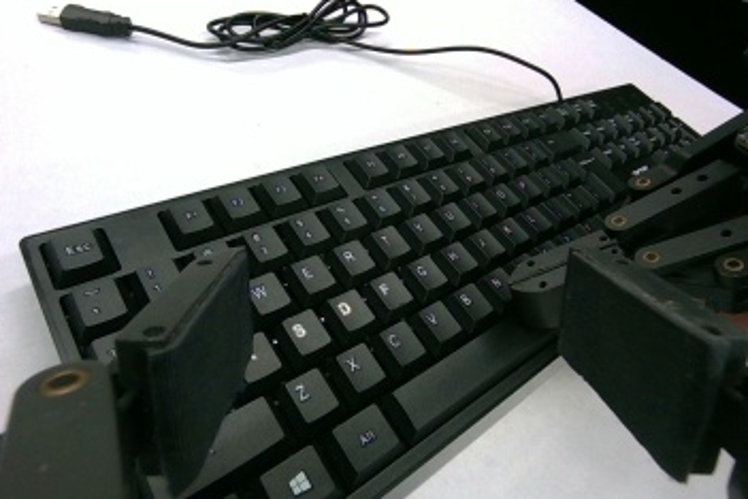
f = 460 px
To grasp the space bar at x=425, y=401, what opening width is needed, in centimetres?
1.6 centimetres or so.
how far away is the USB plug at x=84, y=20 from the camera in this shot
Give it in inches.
10.0 inches or so.
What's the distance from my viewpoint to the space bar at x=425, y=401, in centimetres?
I'd estimate 15.4 centimetres.
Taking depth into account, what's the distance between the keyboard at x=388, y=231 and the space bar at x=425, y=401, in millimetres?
Roughly 71 millimetres in a straight line.
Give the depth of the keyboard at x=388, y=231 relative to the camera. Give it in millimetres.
Estimated at 194 millimetres.
